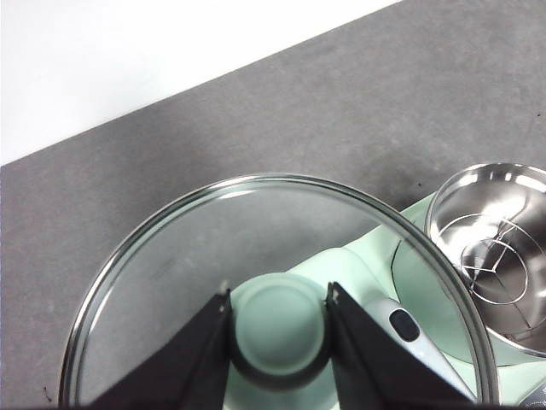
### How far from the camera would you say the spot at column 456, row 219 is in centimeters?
35.7

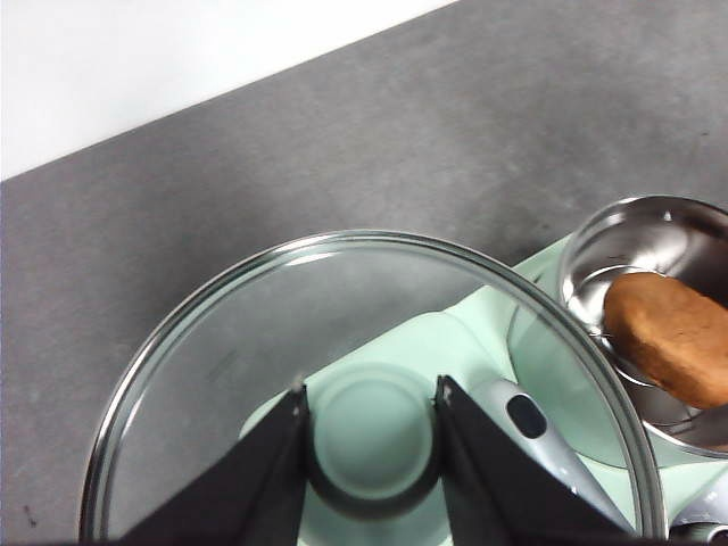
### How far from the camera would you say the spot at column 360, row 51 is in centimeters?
55.8

